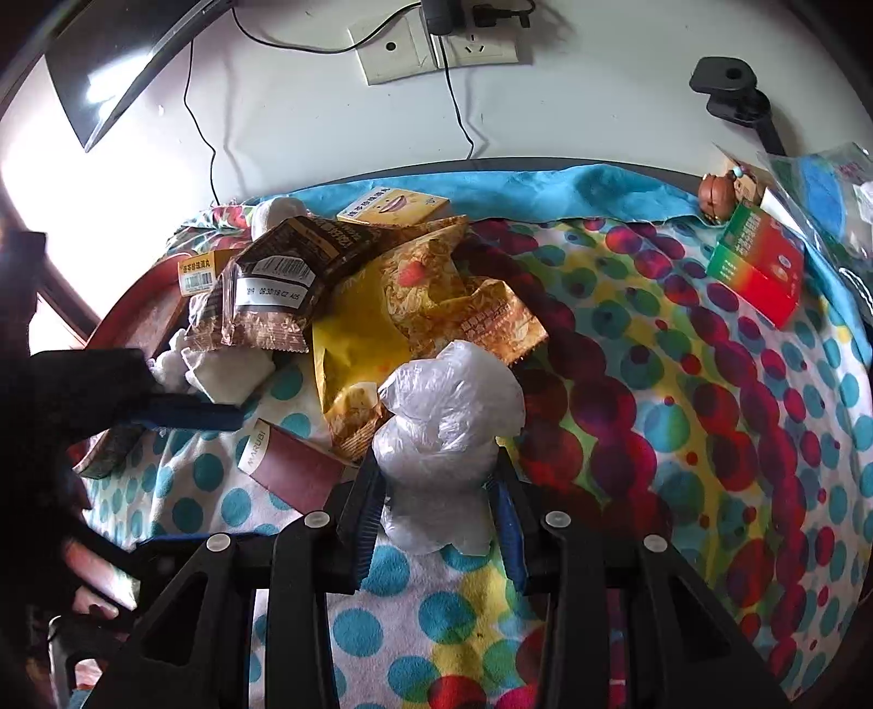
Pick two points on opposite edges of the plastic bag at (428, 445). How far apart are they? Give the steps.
True size: about 3.9 cm
Endpoints: (374, 439), (497, 454)
Size in pixels = sqrt((497 - 374)^2 + (454 - 439)^2) = 124 px
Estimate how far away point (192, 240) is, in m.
0.387
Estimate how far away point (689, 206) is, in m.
0.200
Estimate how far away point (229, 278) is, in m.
0.161
